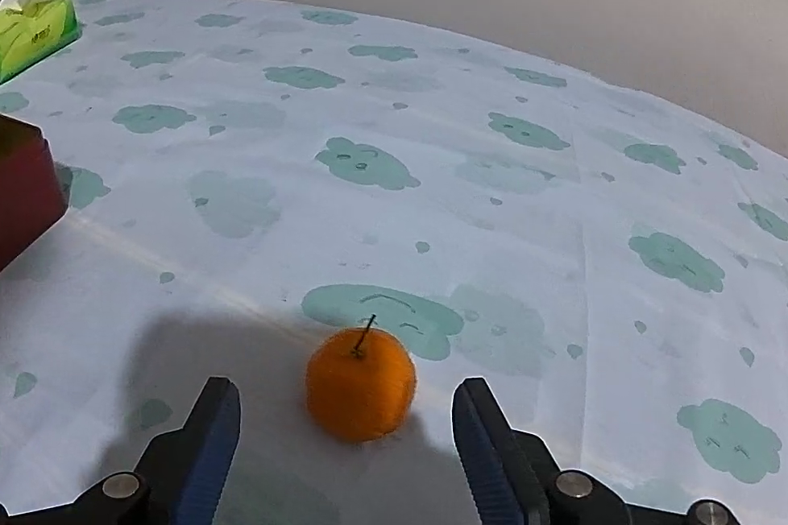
Prompt: In a Ken Burns effect going from the orange at (358, 392) to the green tissue pack, does the view drift left or right?
(A) right (B) left
Response: (B) left

Prompt: Which of the orange at (358, 392) or the green tissue pack could the wrist camera touch with a longer straight move?
(A) the green tissue pack (B) the orange
Response: (A) the green tissue pack

Prompt: Would sliding the orange at (358, 392) a little leftward in the image bring it nearer to the green tissue pack?
(A) yes (B) no
Response: (A) yes

